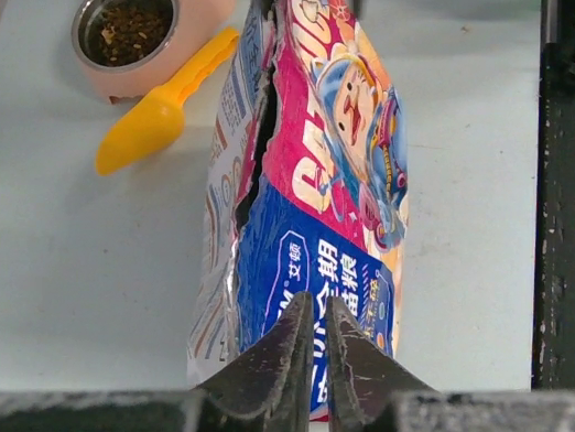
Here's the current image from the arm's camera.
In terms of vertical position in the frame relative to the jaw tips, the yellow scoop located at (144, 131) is further up.
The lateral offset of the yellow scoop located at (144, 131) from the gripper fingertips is 18.7 cm left.
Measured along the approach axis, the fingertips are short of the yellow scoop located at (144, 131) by 34.1 cm.
